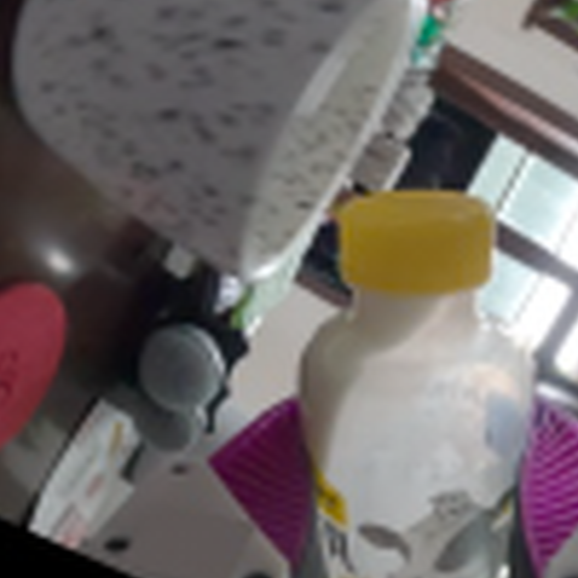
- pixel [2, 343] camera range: 16.6cm
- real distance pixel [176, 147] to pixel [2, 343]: 12.5cm
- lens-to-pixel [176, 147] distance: 9.3cm
